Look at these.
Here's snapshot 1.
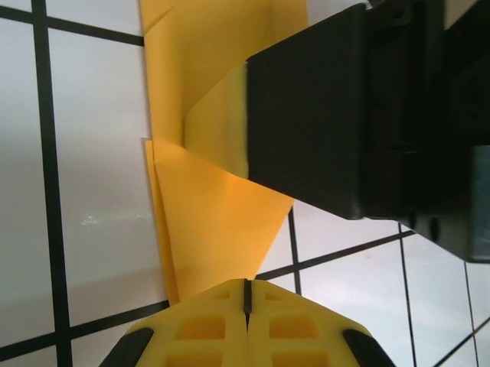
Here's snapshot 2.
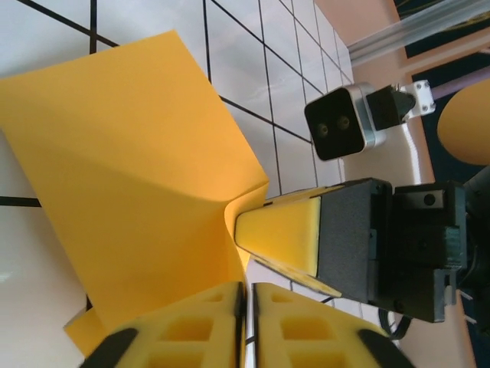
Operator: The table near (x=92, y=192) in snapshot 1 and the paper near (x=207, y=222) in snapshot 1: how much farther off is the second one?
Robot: 2.2 centimetres.
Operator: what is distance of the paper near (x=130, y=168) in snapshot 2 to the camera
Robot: 14.0 centimetres.
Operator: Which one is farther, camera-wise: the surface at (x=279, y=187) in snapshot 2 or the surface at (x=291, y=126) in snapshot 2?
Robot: The surface at (x=291, y=126) in snapshot 2.
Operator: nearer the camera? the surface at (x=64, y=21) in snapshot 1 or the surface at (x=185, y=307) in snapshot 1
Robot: The surface at (x=185, y=307) in snapshot 1.
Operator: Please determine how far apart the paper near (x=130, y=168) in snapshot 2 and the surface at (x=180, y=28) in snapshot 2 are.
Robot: 15.3 centimetres.
